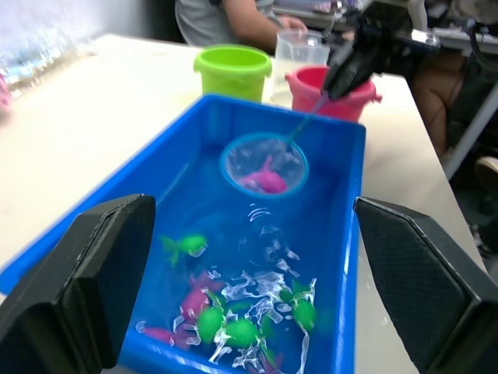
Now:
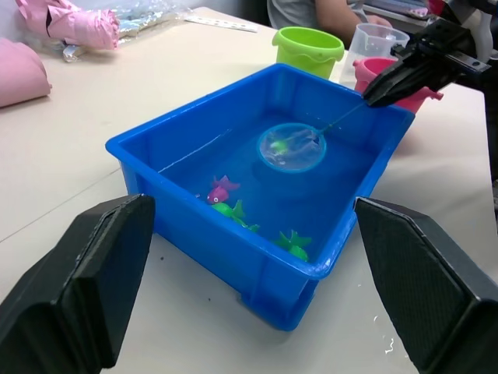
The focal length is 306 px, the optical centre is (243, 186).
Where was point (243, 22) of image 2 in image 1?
[154, 45]
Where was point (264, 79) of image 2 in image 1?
[196, 116]
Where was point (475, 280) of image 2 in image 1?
on the gripper
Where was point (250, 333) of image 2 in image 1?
out of view
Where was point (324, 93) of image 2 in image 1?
[264, 119]
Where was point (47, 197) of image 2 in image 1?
out of view
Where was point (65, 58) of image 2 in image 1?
out of view
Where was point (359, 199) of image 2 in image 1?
on the gripper
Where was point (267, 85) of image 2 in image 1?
[200, 122]
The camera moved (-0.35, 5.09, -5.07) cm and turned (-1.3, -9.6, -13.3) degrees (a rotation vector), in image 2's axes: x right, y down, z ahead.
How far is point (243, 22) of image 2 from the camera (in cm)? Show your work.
Match in image 1: (154, 45)
Lens distortion: small
Corrected for the turn = (154, 45) rotated by (1.3, 9.6, 13.3) degrees = (241, 30)
Parallax in y = 30 − 22 = 8 px, too small to triangulate
Depth by eye ≈ 83.5 cm
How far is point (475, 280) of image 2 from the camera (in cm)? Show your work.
Match in image 1: it moves with the camera, so can't triangulate
Depth by eye ≈ 5.8 cm
